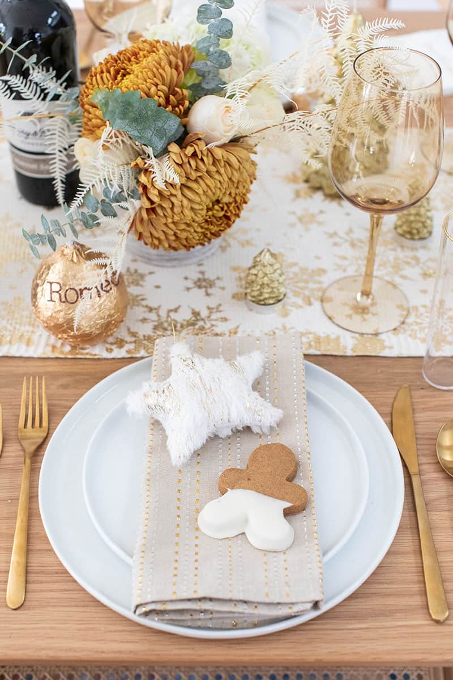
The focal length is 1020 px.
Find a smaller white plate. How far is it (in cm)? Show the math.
Pixel: (128, 465)
Edges: (82, 479), (368, 475)
Span in the image = √((368 − 82)² + (479 − 475)²) = 286 px
Actual span ≈ 21.6 cm
Distance = focal length × actual span / span in the image = 1020 × 21.6 / 286 = 77.0 cm
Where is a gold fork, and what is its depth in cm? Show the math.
Pixel: (28, 445)
Edges: (14, 608), (37, 376)
Span in the image = √((37 − 14)² + (608 − 376)²) = 233 px
Actual span ≈ 17.4 cm
Distance = focal length × actual span / span in the image = 1020 × 17.4 / 233 = 76.2 cm
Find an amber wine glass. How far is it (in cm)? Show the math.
Pixel: (384, 167)
Edges: (361, 332), (398, 49)
Span in the image = √((398 − 361)² + (332 − 49)²) = 285 px
Actual span ≈ 23.2 cm
Distance = focal length × actual span / span in the image = 1020 × 23.2 / 285 = 83.0 cm
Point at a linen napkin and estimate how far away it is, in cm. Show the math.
Pixel: (183, 492)
Edges: (204, 627), (252, 337)
Span in the image = √((252 − 204)² + (627 − 337)²) = 294 px
Actual span ≈ 20.0 cm
Distance = focal length × actual span / span in the image = 1020 × 20.0 / 294 = 69.4 cm
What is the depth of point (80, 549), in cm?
71.9
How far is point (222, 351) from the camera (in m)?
0.829
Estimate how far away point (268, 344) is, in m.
0.832
